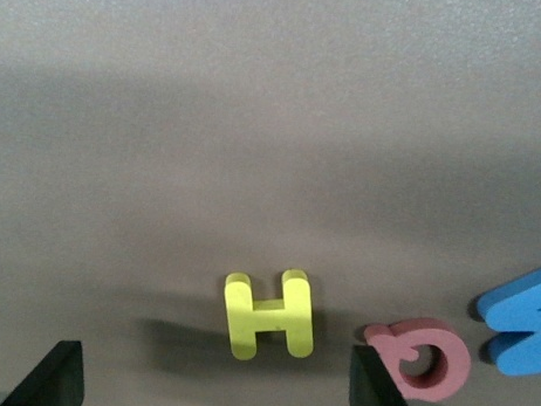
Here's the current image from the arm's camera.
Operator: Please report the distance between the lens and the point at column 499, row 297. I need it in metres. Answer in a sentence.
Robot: In camera coordinates, the point at column 499, row 297 has a depth of 0.161m.
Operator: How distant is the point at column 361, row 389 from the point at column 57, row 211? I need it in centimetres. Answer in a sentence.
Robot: Measured point to point, the point at column 57, row 211 and the point at column 361, row 389 are 11.7cm apart.
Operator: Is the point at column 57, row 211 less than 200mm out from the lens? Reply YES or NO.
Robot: YES.
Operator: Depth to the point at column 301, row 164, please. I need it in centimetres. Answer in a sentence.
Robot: From the viewpoint of this photo, the point at column 301, row 164 is 15.2cm away.
